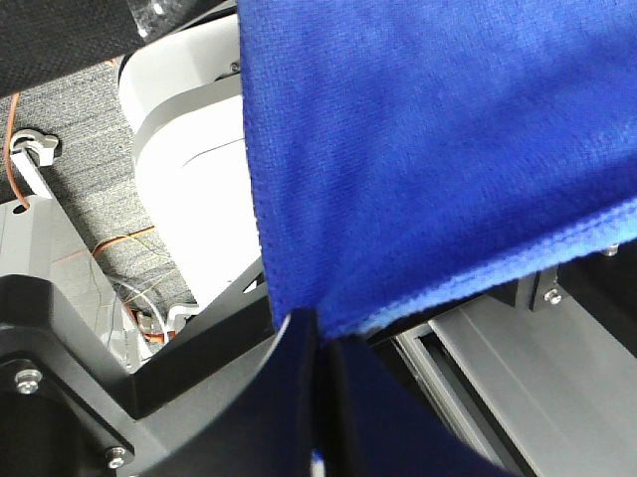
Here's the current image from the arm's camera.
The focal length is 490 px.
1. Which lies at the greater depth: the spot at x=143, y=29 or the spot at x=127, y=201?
Between the spot at x=143, y=29 and the spot at x=127, y=201, the object deeper in the scene is the spot at x=127, y=201.
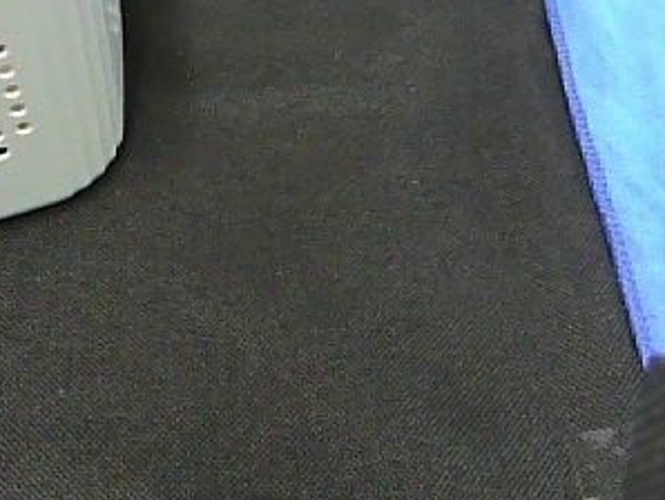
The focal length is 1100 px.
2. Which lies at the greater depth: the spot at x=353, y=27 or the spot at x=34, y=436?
Between the spot at x=353, y=27 and the spot at x=34, y=436, the object deeper in the scene is the spot at x=353, y=27.
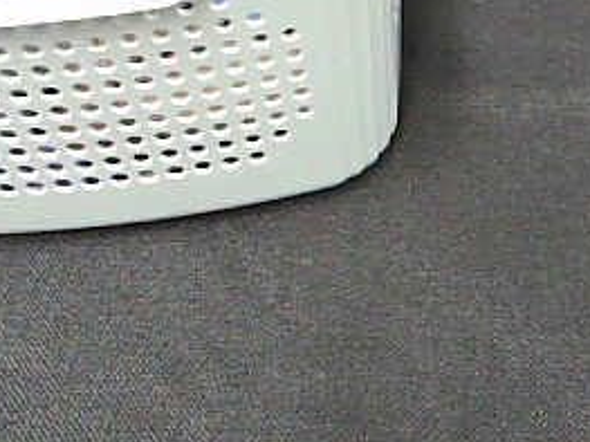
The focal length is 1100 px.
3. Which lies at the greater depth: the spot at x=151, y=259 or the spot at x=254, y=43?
Between the spot at x=151, y=259 and the spot at x=254, y=43, the object deeper in the scene is the spot at x=151, y=259.
